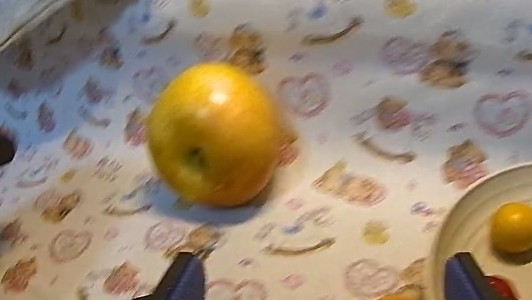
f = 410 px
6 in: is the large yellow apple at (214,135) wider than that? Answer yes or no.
no
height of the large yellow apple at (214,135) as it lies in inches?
about 3.3 in
